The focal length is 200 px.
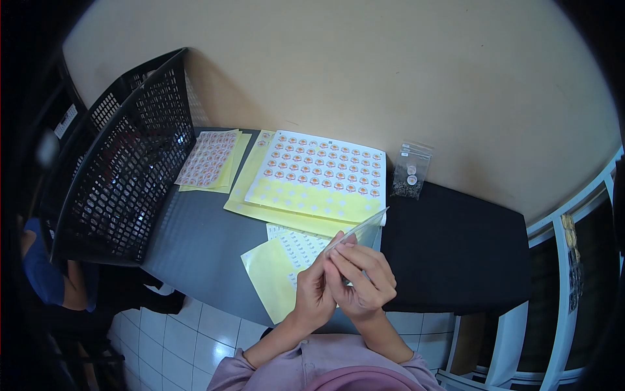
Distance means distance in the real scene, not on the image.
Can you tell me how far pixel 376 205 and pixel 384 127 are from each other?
24.0 cm

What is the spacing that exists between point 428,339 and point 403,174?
129.7 cm

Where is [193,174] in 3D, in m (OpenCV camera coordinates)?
(-0.377, -0.090, 0.487)

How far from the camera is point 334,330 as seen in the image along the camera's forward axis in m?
0.34

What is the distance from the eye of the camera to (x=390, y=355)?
0.24 metres

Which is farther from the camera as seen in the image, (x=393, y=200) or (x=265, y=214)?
(x=393, y=200)

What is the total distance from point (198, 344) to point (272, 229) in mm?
1290

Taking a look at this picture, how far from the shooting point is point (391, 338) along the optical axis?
255 millimetres

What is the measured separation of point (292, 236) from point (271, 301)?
5.90 inches

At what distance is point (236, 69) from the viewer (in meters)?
0.38

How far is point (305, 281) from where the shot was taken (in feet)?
0.73

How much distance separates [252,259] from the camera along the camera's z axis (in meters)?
0.40

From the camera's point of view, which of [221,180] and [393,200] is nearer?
[221,180]

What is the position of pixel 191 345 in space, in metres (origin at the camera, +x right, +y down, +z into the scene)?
(-0.936, 0.996, 0.927)

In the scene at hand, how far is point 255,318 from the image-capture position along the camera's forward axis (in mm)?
349

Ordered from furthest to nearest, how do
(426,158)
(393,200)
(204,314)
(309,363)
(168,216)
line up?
(204,314) → (393,200) → (426,158) → (168,216) → (309,363)

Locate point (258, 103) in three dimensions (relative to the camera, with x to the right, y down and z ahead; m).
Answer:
(-0.179, -0.281, 0.482)

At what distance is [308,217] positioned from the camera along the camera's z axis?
1.465 feet

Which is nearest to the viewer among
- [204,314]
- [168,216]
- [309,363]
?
[309,363]

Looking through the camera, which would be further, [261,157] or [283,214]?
[261,157]

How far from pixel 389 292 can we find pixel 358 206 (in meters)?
0.28

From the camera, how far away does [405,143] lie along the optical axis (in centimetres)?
50.5

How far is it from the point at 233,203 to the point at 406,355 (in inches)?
19.39
